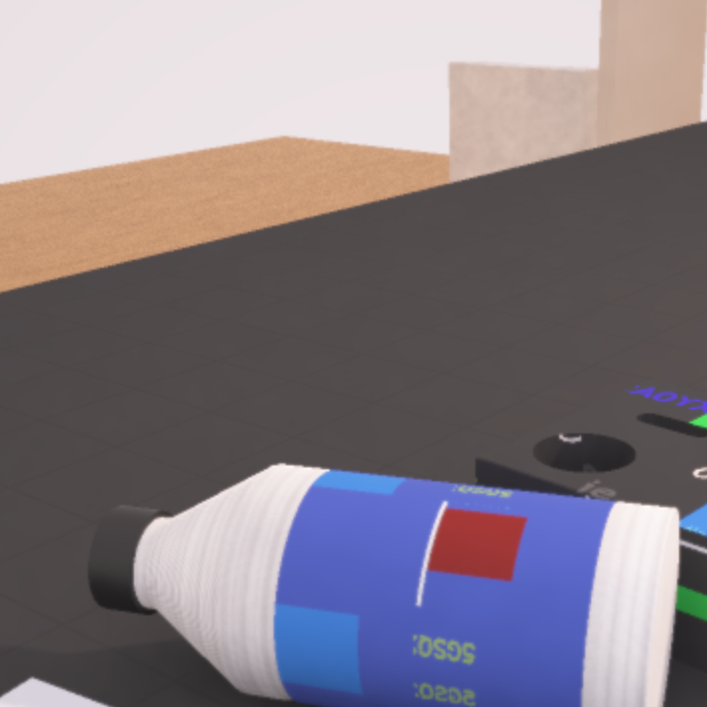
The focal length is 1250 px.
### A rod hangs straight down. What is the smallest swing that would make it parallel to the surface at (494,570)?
48 deg

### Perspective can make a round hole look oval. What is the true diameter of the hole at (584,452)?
0.033 meters

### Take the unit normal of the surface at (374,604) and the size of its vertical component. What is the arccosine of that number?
64 deg

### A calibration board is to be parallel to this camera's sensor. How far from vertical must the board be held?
18 deg

